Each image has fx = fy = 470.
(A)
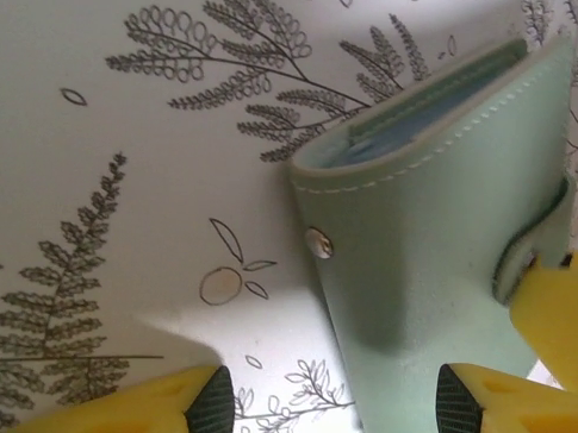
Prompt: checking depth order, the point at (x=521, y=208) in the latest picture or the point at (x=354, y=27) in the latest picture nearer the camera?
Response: The point at (x=354, y=27) in the latest picture is nearer the lens.

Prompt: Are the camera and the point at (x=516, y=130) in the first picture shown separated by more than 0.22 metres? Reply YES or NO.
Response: NO

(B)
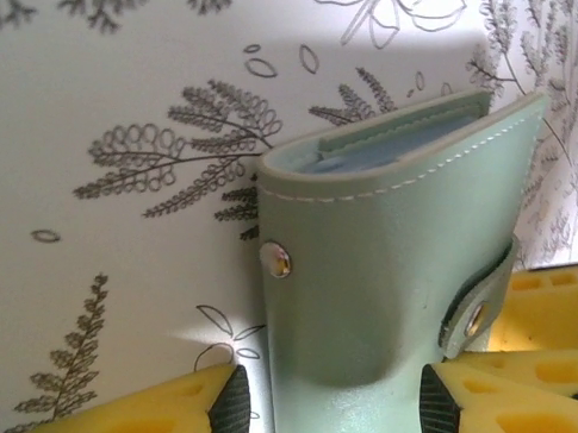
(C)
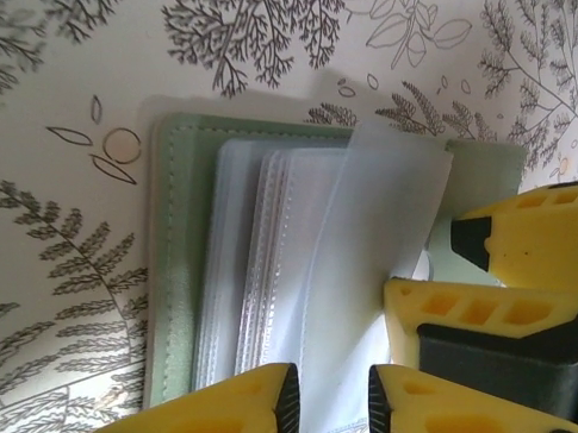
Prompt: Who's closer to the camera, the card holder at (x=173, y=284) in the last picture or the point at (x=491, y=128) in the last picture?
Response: The card holder at (x=173, y=284) in the last picture, it seems.

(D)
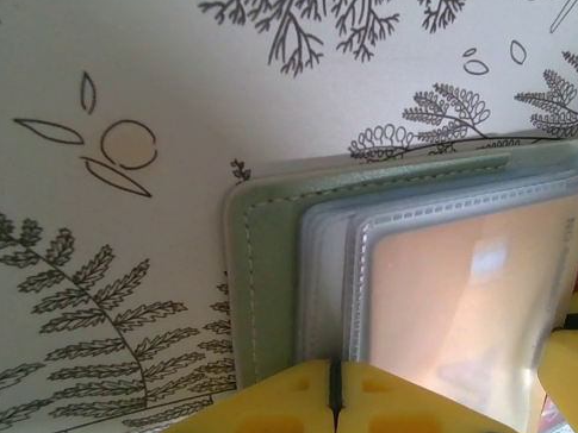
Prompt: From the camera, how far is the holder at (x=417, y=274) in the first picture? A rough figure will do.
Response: Maybe 0.09 metres.

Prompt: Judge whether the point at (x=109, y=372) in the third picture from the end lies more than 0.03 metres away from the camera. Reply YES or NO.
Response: YES

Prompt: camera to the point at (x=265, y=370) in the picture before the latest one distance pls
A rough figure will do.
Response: I'd estimate 0.09 metres.

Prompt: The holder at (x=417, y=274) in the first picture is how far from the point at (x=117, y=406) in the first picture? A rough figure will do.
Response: 0.06 metres

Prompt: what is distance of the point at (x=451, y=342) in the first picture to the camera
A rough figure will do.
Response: 0.11 metres from the camera.

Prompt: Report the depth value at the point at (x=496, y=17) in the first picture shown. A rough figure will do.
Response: Estimated at 0.11 metres.

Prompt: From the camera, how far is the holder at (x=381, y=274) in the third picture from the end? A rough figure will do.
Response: It's about 0.08 metres away.

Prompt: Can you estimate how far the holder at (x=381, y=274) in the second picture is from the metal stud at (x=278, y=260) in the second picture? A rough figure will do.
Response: I get 0.02 metres.

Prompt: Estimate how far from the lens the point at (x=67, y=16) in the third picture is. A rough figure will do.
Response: Looks like 0.08 metres.

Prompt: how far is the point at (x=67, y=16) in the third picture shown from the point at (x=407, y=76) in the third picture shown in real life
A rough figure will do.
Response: I get 0.09 metres.

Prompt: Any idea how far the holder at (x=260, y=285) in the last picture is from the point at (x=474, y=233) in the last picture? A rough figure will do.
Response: It's about 0.04 metres.

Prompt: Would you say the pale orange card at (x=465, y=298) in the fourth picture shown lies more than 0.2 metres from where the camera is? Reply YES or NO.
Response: NO

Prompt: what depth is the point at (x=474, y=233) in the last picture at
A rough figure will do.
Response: Close to 0.09 metres.

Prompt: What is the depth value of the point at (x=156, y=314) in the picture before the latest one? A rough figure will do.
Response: The depth is 0.11 metres.

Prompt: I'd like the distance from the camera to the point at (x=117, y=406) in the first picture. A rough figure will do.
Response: It's 0.07 metres away.

